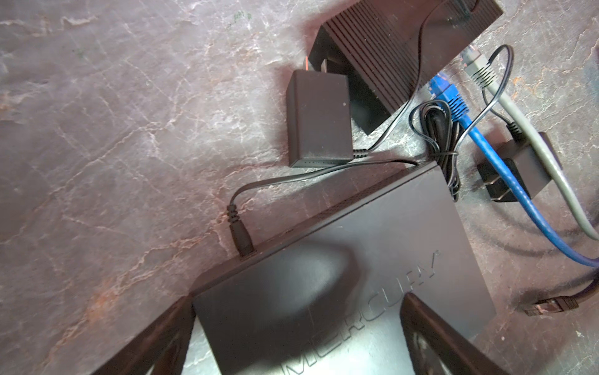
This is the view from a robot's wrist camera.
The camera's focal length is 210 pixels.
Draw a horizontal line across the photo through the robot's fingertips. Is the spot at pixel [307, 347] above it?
No.
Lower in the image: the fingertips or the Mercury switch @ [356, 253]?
The fingertips are lower in the image.
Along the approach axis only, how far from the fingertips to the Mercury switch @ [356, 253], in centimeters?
2.4 cm in the pointing direction.
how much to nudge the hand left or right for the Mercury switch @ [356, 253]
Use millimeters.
33 mm right.
